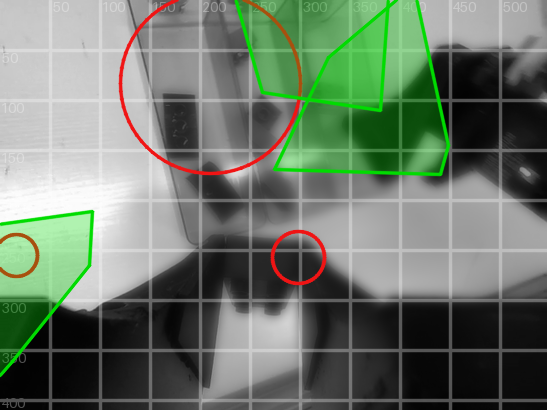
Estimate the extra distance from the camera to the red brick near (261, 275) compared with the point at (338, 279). 42 millimetres
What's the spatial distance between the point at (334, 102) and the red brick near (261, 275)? 312 millimetres
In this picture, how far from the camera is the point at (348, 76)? 429 millimetres
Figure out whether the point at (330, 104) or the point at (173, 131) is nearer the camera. The point at (173, 131)
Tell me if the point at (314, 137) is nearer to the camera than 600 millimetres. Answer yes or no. Yes
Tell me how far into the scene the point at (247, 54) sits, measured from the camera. 364 millimetres
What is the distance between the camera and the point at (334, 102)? 398 millimetres
